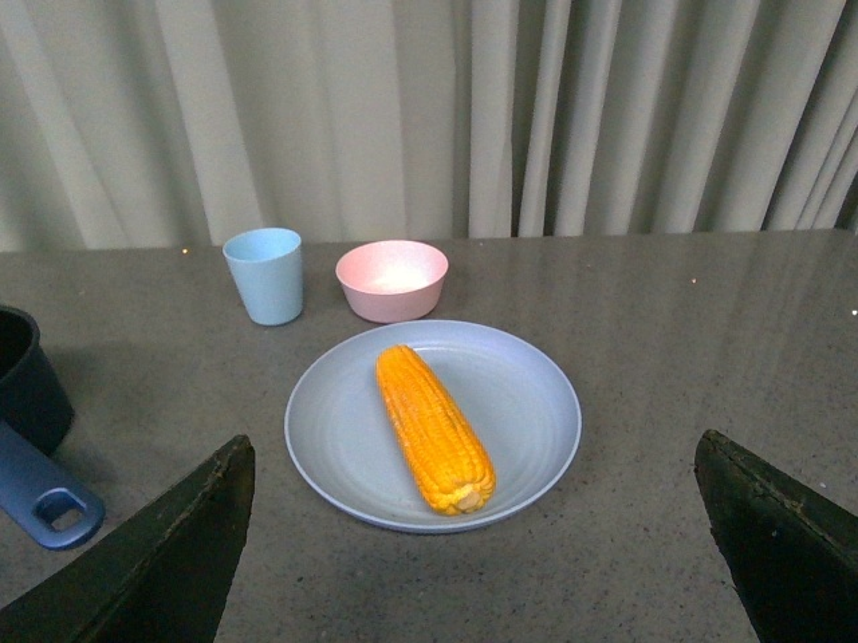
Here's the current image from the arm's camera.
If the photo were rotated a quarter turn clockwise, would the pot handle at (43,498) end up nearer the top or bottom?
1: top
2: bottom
1: top
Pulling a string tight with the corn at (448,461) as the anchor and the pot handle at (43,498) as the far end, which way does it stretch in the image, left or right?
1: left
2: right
1: left
